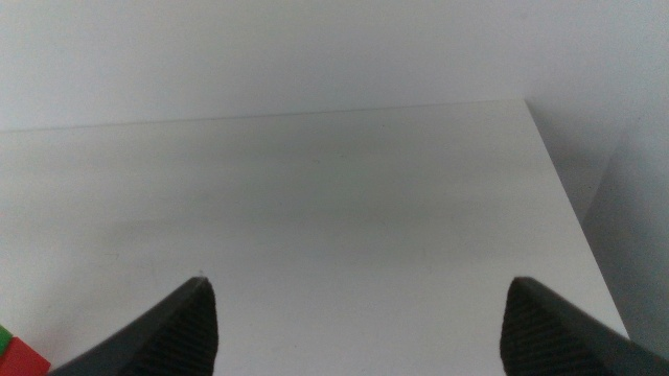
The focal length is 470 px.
<question>7.9cm forward along the gripper axis — would that still leave it short of the red cube at pixel (23,358)?
A: Yes
B: No</question>
<answer>A: Yes</answer>
<question>From the camera's perspective on the wrist, up or down to point at the red cube at pixel (23,358)?
A: down
B: up</question>
<answer>A: down</answer>
<question>What's the lateral misalignment of the red cube at pixel (23,358) relative to the jaws?
A: right: 24.1cm
B: left: 24.1cm</question>
<answer>B: left: 24.1cm</answer>
